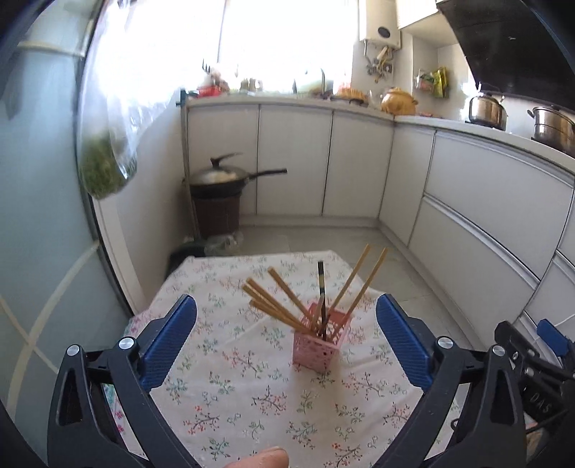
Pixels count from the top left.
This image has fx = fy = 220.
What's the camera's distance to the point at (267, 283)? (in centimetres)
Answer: About 52.7cm.
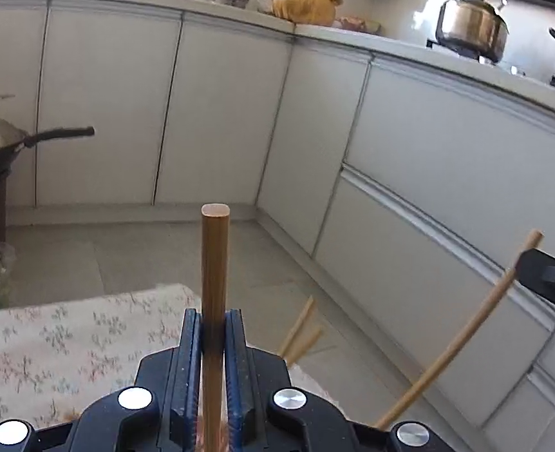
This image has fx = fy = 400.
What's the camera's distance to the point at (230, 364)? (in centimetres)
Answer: About 9.9cm.
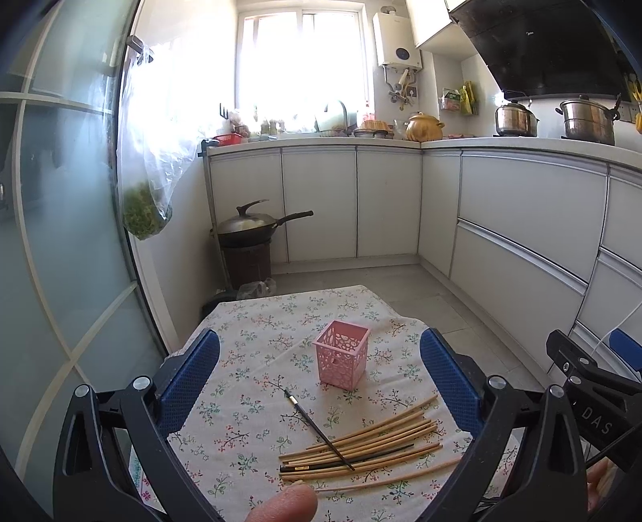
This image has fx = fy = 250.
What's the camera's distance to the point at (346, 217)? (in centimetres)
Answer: About 136.8cm.
